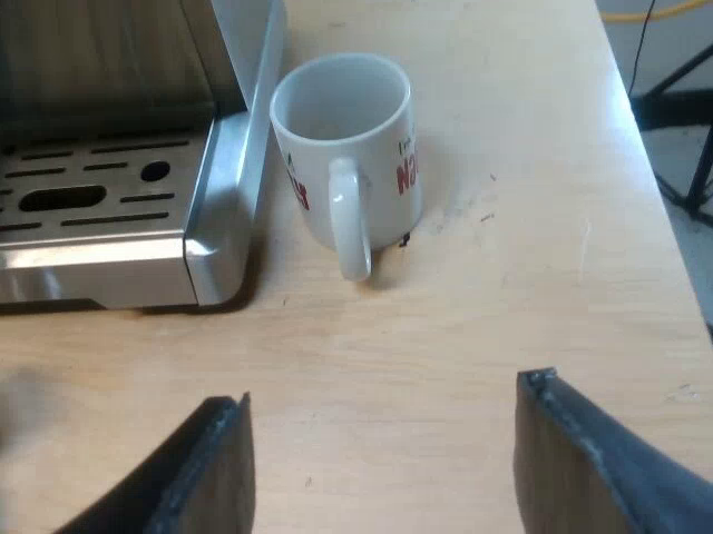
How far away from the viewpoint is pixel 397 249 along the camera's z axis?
43.3cm

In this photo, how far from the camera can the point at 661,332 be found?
0.371 meters

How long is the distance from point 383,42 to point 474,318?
0.957 feet

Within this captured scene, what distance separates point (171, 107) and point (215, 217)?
0.352 feet

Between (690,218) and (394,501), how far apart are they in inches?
48.64

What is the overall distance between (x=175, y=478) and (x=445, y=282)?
0.331 m

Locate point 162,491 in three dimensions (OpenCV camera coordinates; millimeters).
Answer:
(-26, 27, 86)

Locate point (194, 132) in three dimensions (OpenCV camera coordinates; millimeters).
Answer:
(-111, -95, 442)

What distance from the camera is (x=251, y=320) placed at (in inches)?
16.27

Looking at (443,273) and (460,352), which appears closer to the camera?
(460,352)

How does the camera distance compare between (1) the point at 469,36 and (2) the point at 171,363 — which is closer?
(2) the point at 171,363

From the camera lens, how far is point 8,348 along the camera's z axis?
425mm

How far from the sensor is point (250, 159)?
439 mm

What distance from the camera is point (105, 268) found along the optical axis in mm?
392

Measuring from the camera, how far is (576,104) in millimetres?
495

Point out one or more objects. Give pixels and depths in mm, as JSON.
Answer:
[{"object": "white mug", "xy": [345, 156], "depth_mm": 367}]

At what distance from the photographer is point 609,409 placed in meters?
0.348

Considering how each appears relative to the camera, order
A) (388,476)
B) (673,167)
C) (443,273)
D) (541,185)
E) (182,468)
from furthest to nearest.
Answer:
(673,167)
(541,185)
(443,273)
(388,476)
(182,468)
